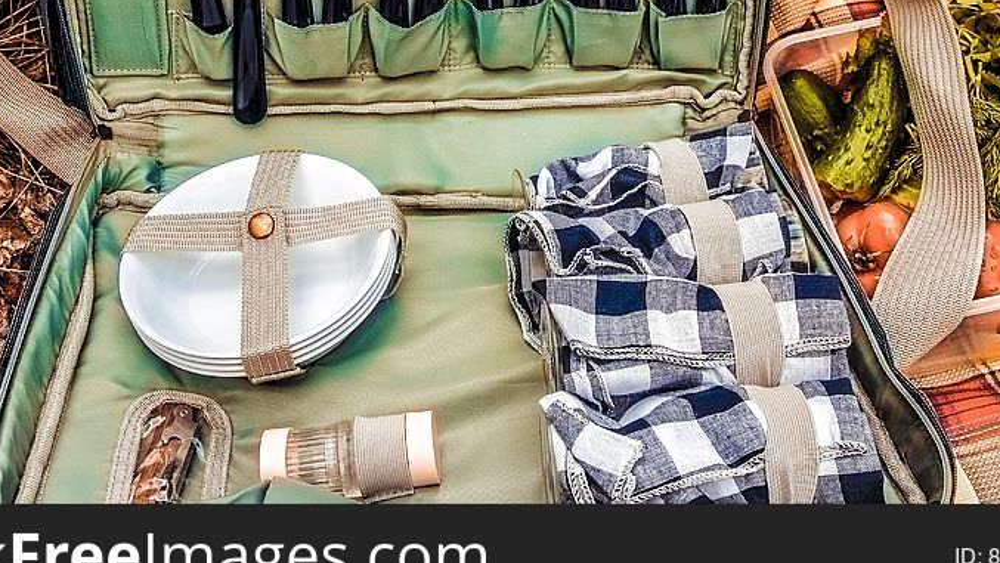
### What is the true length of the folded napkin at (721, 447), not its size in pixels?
0.164 m

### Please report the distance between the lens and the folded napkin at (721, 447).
0.831 m

